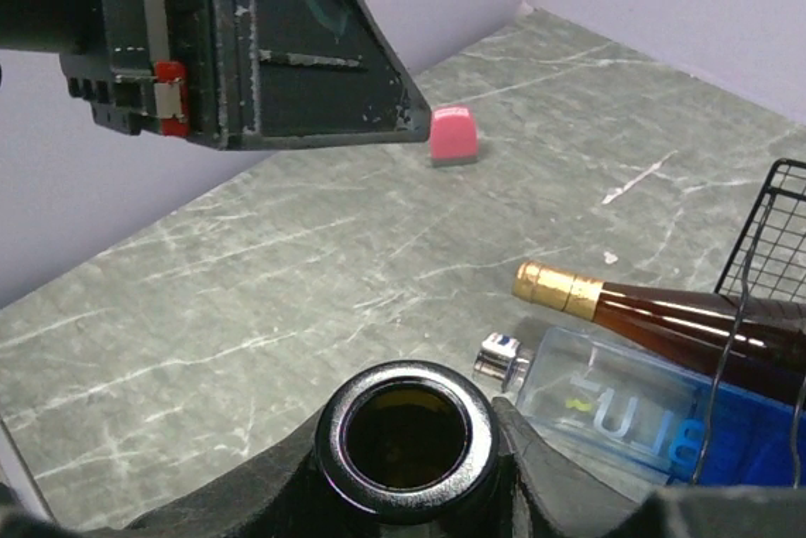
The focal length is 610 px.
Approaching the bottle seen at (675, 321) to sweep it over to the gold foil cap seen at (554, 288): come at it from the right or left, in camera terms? Right
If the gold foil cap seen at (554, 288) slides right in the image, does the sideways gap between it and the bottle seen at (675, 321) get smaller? Yes
